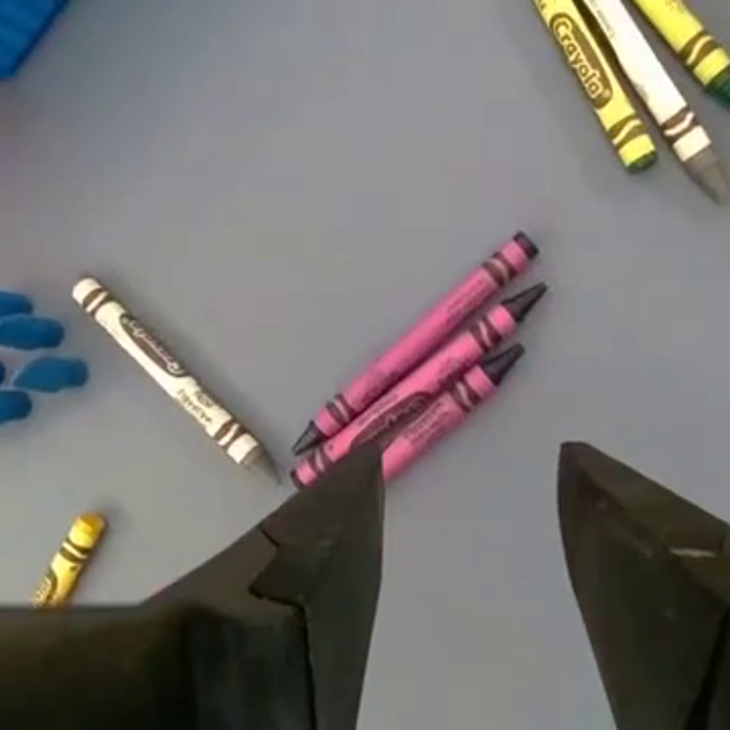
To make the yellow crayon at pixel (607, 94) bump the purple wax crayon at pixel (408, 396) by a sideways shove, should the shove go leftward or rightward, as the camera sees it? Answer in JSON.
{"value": "leftward"}
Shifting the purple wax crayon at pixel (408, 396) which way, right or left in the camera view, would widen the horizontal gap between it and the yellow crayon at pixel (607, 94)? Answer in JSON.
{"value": "left"}
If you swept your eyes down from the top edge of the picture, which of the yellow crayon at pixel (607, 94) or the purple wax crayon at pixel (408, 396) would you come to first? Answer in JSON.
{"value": "the yellow crayon"}
